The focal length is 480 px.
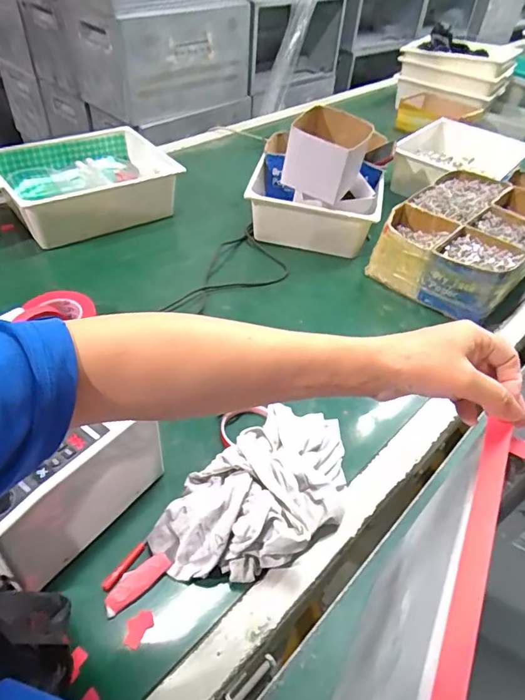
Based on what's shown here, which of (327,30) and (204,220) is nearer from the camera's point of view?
(204,220)

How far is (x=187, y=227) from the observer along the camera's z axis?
3.300ft

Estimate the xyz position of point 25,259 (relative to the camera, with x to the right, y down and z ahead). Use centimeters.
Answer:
(-47.9, -18.3, 96.4)

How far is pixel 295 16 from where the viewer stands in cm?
184.4

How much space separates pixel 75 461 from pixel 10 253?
2.115 ft

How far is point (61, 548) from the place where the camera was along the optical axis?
0.53 m

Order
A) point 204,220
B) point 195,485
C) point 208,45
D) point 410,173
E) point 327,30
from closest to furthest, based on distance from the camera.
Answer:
1. point 195,485
2. point 204,220
3. point 410,173
4. point 208,45
5. point 327,30

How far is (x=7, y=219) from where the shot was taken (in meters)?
1.06

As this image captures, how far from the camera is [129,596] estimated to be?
523 millimetres

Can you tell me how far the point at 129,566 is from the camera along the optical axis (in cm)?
54.9

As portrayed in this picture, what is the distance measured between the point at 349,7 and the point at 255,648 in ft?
8.14

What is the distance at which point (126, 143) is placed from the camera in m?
1.14

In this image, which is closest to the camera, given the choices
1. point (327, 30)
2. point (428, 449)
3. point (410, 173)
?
point (428, 449)

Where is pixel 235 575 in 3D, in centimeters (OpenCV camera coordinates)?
(-3.0, 25.5, 53.8)

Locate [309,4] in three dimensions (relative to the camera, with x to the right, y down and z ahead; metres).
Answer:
(0.188, -1.397, 1.925)

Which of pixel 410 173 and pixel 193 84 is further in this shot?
pixel 193 84

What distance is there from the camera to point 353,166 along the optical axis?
961 millimetres

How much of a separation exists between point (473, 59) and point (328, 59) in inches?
32.77

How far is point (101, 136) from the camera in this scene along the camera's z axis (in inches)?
43.91

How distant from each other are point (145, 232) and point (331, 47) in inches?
68.47

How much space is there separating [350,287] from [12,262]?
0.70 metres

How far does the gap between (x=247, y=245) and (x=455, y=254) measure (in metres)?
0.43
